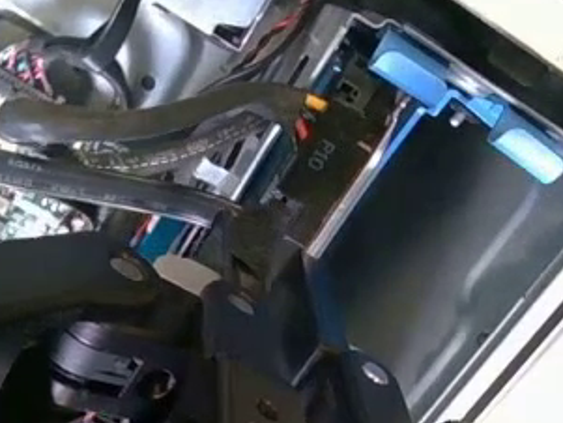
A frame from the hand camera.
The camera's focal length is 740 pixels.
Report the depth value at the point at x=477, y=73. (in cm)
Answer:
16.2 centimeters
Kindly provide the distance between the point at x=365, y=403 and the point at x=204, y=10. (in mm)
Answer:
137 millimeters
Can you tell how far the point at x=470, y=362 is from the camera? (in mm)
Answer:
180 millimeters
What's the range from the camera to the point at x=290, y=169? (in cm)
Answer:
16.6 centimeters
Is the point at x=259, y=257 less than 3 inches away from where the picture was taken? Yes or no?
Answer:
no
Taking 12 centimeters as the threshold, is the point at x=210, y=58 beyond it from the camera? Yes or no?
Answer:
yes
